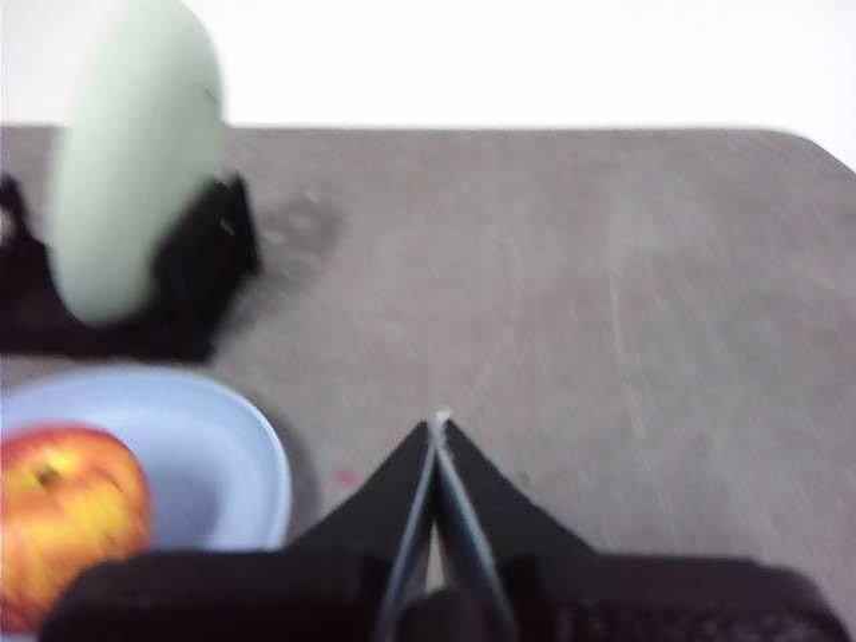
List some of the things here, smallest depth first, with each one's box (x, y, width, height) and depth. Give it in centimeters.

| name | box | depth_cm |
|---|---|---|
| red yellow apple | [0, 423, 150, 210] | 21.3 |
| light blue plate | [0, 366, 292, 184] | 30.5 |

